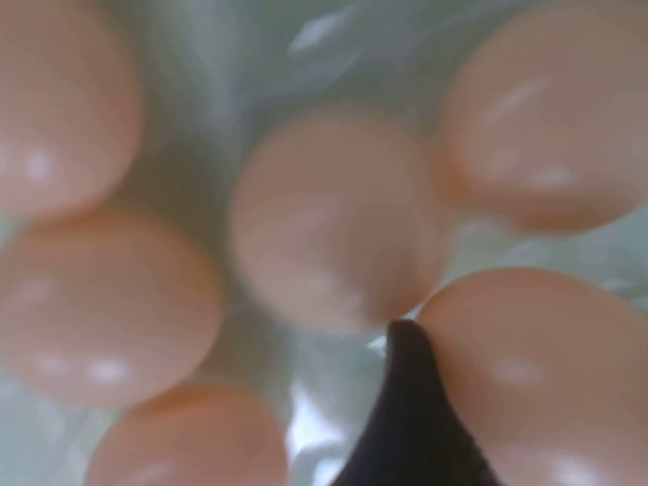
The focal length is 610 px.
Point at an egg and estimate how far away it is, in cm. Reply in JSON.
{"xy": [111, 301], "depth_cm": 12.6}
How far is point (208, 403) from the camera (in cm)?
14.6
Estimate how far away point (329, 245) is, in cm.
12.1
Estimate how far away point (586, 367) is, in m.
0.103
